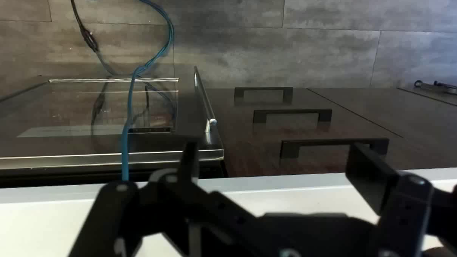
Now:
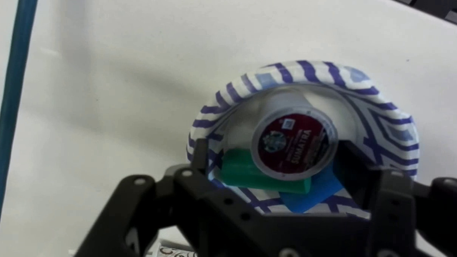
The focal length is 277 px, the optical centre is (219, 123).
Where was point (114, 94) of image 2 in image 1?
out of view
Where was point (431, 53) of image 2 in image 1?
[287, 200]
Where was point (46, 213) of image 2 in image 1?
out of view
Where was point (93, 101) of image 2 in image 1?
out of view
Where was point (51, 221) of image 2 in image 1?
out of view
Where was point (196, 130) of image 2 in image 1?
out of view
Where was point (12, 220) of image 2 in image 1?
out of view
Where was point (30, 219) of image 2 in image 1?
out of view
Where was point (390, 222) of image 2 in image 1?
on the gripper
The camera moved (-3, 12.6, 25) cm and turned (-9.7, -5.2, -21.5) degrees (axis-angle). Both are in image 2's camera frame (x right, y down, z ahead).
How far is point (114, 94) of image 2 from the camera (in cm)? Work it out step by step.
In image 1: out of view, so can't triangulate
Estimated depth ≈ 21.4 cm
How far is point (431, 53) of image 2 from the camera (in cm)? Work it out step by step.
In image 1: (287, 200)
Lens distortion: small
Corrected for the turn = (287, 200) rotated by (9.7, 5.2, 21.5) degrees = (286, 177)
Disparity in x = 286 - 431 = -145 px
Pixels from centre = 286 - 219 = 67 px
Depth = (focal length * move right - pixels from centre * move ahead) / disparity = (277 * (-3) - 67 * 25) / (-145) = (-831 - 1675) / (-145) = -2506 / (-145) = 17.3 cm
